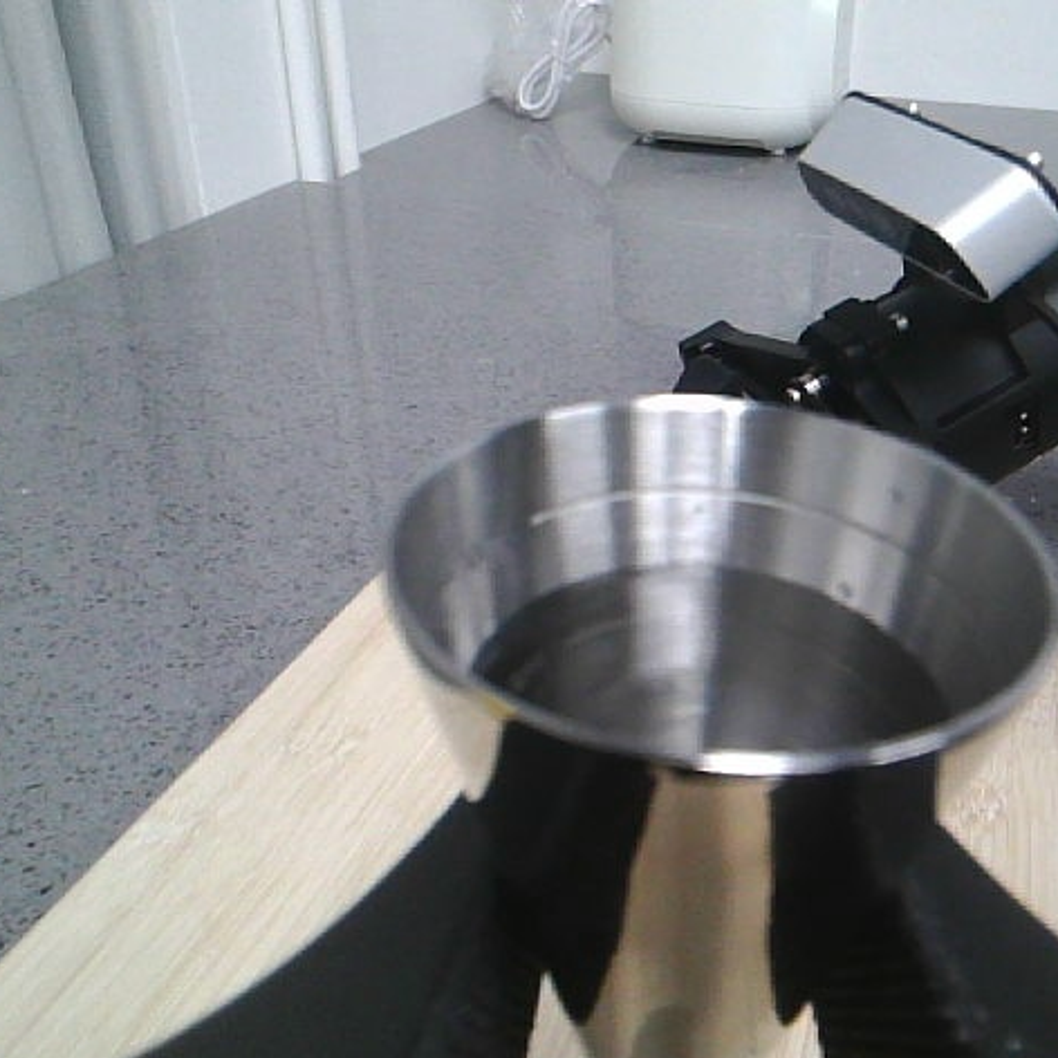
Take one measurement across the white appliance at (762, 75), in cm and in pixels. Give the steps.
Physical size: about 20.7 cm
Edges: (613, 75), (846, 75)
Size in pixels = 846 - 613 = 233 px
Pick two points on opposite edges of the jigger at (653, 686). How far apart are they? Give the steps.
Physical size: about 4.2 cm
Edges: (398, 517), (910, 857)
Size in pixels = sqrt((910 - 398)^2 + (857 - 517)^2) = 615 px
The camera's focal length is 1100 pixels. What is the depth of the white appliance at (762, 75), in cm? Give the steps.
Distance = focal length * physical size / size in pixels = 1100 * 20.7 / 233 = 97.7 cm
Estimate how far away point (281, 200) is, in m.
0.80
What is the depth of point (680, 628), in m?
0.10
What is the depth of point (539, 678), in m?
0.10
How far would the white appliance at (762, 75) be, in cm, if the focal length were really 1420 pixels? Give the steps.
Distance = focal length * physical size / size in pixels = 1420 * 20.7 / 233 = 126.2 cm
